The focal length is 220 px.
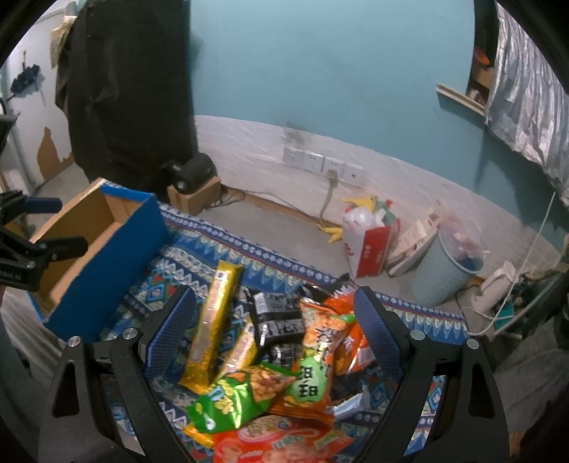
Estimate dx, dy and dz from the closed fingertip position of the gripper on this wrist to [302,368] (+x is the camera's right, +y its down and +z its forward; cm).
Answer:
(3.0, 11.7, 8.1)

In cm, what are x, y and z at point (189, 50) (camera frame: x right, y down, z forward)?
(-39.8, -83.2, 70.3)

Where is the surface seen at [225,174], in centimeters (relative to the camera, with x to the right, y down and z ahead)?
(-26.2, -29.2, 110.5)

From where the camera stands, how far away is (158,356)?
6.6cm

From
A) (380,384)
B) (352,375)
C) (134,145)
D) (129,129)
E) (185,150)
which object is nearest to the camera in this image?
(352,375)

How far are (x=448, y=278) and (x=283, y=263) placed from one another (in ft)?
2.043

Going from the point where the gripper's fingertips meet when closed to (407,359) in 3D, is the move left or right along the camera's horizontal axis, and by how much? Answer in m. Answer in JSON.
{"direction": "right", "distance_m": 0.046}

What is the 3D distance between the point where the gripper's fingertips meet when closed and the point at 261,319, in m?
0.168

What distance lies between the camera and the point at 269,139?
865 millimetres

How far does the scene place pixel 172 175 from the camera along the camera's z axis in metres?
0.948

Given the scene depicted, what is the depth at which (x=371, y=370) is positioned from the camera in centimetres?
26.5

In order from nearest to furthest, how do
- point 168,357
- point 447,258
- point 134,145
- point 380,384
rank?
1. point 168,357
2. point 380,384
3. point 447,258
4. point 134,145

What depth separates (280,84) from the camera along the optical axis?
0.691 metres

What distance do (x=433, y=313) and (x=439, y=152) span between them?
57.0 cm

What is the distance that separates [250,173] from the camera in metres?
1.026

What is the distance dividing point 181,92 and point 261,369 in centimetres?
106.4

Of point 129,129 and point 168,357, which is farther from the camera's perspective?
point 129,129

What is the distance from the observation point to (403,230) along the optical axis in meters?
0.796

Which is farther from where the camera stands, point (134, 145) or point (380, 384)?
point (134, 145)

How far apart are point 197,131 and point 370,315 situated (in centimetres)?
115.1

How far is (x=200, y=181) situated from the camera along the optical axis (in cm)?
100.3

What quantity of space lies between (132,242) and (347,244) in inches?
25.83

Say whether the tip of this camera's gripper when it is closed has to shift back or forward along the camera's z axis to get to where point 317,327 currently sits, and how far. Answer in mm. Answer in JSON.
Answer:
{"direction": "forward", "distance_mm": 106}

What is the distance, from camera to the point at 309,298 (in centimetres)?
29.2

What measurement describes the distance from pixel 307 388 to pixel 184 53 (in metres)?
1.169

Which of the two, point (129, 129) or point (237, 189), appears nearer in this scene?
point (129, 129)

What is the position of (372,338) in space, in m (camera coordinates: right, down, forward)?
(0.045, 0.050, 0.085)
